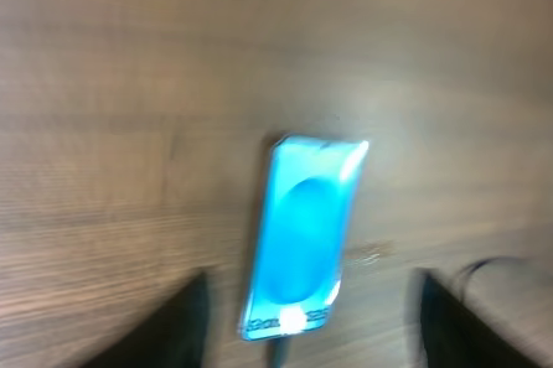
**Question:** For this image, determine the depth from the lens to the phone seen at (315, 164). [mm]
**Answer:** About 272 millimetres.

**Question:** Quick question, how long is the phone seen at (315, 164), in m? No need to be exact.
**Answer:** Around 0.14 metres long.

